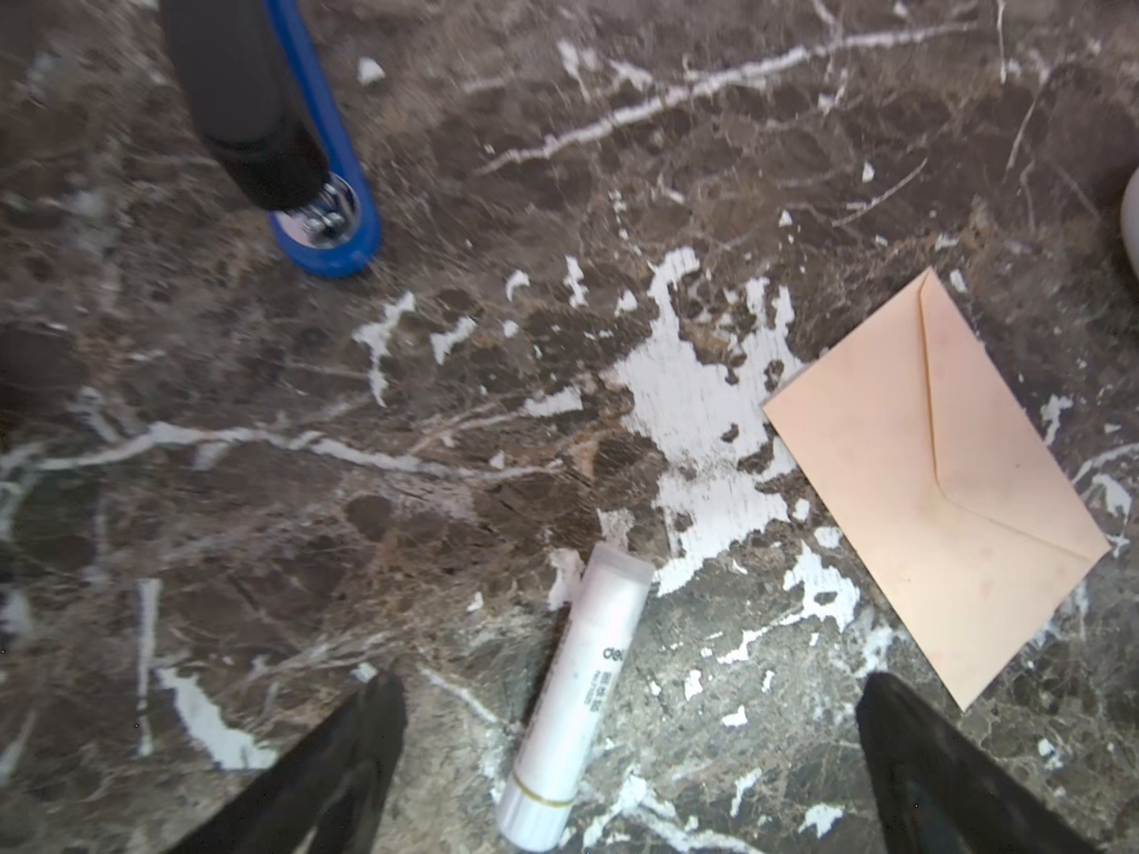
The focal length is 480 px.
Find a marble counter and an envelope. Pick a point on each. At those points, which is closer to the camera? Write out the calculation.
Marble counter: at (186, 518), depth ≈ 17.3 cm
Envelope: at (933, 481), depth ≈ 22.3 cm
Depths: 17.3 < 22.3
Answer: marble counter
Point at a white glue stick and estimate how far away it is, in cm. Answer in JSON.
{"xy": [579, 694], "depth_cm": 16.9}
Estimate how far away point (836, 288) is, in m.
0.228
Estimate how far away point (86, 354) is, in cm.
17.2
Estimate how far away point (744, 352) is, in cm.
21.7
